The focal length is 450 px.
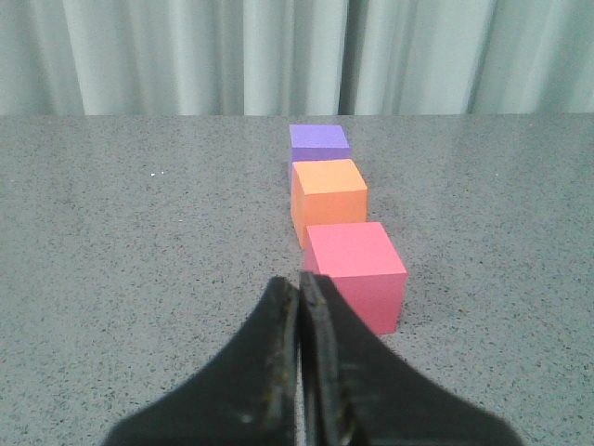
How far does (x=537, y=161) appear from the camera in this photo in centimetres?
59.8

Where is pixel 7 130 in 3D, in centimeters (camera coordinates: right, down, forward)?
(-38.7, -9.6, 61.3)

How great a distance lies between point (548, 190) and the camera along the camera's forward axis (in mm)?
533

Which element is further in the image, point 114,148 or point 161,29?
point 161,29

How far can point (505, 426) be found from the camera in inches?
2.29

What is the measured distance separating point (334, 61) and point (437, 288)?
40.5cm

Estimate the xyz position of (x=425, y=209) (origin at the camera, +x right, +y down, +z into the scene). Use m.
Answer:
(0.138, 0.008, 0.492)

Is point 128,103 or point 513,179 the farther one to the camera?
point 128,103

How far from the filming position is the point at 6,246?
411mm

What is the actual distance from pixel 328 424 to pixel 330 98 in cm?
66.2

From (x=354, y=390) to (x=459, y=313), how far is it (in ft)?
1.07

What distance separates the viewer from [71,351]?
1.044 ft

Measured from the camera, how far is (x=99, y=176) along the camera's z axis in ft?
1.71

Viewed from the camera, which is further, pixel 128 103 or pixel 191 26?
pixel 128 103

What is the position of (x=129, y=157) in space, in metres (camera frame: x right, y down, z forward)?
(-0.207, -0.055, 0.564)

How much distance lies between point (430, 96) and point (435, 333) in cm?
48.9

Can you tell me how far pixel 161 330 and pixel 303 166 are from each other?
7.52 inches

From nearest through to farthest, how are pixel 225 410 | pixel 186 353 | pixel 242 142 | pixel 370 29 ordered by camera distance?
pixel 225 410 → pixel 186 353 → pixel 242 142 → pixel 370 29

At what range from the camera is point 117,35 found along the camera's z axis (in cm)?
64.0

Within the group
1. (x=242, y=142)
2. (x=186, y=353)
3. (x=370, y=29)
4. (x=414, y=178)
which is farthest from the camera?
(x=370, y=29)

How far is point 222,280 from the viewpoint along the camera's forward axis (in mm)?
385

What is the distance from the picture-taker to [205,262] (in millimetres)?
402

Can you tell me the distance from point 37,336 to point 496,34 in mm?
723
